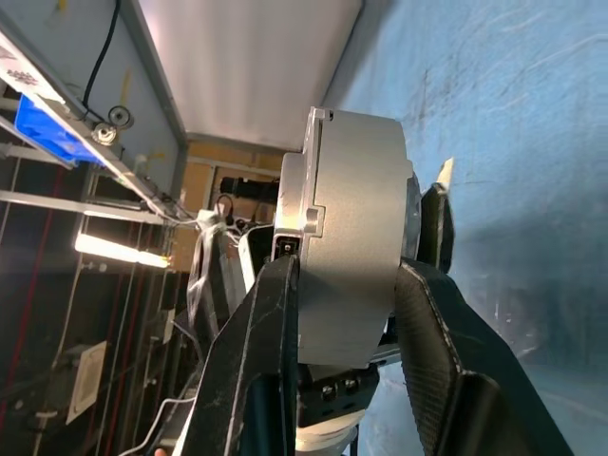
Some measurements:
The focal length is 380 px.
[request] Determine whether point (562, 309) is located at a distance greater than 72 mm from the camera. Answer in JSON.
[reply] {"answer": true}
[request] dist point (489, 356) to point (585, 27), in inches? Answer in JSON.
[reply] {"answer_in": 6.1}
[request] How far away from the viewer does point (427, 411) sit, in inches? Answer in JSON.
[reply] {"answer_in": 2.8}
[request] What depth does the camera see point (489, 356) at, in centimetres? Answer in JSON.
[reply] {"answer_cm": 6.2}
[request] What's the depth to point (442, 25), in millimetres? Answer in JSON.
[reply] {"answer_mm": 273}
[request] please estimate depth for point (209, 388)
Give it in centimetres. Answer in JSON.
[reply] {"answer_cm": 6.0}
